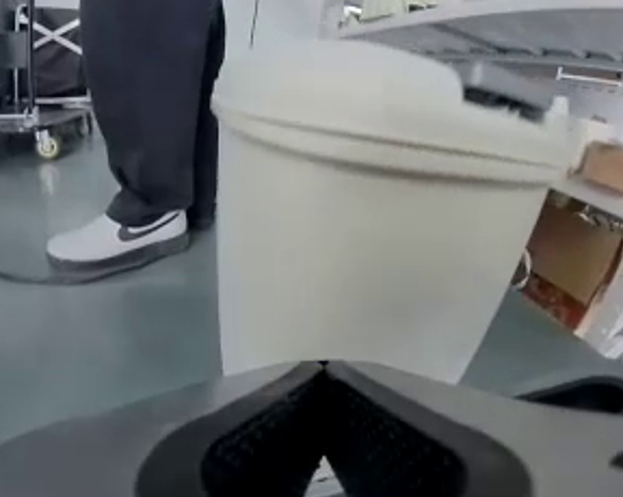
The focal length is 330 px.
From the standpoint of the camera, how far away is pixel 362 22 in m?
1.30

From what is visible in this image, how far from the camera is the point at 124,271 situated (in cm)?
63.0

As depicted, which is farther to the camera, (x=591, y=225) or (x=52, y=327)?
(x=591, y=225)

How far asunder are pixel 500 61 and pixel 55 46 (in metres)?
2.47

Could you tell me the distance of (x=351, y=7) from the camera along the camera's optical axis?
158.4 cm

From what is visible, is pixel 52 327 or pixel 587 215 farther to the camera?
pixel 587 215

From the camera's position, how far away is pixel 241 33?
4119 millimetres

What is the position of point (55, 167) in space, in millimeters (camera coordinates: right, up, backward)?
(-1023, 291, -1080)

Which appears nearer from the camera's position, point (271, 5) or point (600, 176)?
point (600, 176)

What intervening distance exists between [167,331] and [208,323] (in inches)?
2.76

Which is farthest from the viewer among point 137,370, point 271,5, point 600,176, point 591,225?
point 271,5

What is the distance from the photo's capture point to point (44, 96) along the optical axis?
1.52m

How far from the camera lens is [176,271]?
26.27 inches

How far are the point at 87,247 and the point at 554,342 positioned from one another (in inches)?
38.45

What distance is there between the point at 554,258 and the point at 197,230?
1009mm

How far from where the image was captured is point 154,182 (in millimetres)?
618

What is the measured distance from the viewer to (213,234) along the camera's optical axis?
32.51 inches

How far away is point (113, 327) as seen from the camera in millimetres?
498

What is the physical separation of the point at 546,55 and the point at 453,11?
569mm

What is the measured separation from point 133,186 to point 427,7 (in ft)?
3.87

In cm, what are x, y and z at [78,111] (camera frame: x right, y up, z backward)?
(-122.3, 67.8, -139.6)

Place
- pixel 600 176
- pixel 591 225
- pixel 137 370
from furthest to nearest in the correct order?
1. pixel 591 225
2. pixel 600 176
3. pixel 137 370

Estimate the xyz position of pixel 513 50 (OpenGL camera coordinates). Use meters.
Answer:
(0.912, 0.858, -1.146)
